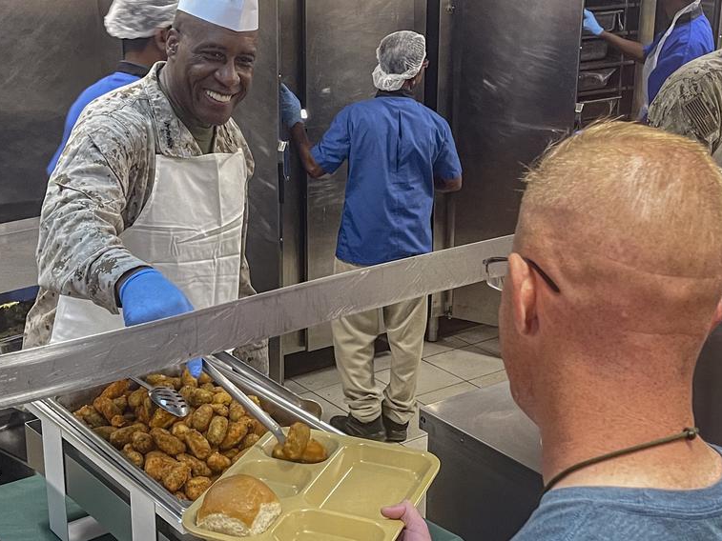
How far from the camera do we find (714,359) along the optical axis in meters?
1.85

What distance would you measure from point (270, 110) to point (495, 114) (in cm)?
136

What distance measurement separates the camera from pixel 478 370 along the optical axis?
4.51 metres

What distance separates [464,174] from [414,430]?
4.62ft

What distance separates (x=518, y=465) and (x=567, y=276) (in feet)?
3.00

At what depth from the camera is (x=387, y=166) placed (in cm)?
381

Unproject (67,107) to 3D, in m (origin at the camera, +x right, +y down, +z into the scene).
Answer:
(-1.21, -0.67, 3.67)

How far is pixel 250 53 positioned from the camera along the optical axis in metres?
2.37

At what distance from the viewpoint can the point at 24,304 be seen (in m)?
3.11

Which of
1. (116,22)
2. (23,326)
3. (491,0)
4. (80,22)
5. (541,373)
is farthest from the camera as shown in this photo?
(491,0)

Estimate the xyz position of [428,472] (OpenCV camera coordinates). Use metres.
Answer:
(0.11, 0.34, 1.51)

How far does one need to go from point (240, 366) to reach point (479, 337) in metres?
3.27

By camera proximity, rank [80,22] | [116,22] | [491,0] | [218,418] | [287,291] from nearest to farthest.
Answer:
[287,291] < [218,418] < [116,22] < [80,22] < [491,0]

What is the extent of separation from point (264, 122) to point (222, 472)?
91.4 inches

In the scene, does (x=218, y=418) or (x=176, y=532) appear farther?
(x=218, y=418)

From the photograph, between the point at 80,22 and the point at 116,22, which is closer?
the point at 116,22

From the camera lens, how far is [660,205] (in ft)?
2.87

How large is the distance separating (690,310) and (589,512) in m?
0.23

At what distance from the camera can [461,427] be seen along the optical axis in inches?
73.3

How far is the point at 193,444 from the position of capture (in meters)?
1.62

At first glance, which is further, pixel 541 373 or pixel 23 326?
pixel 23 326

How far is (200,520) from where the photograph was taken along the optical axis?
1343mm

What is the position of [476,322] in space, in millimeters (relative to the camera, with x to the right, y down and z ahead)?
(633, 285, 4909)
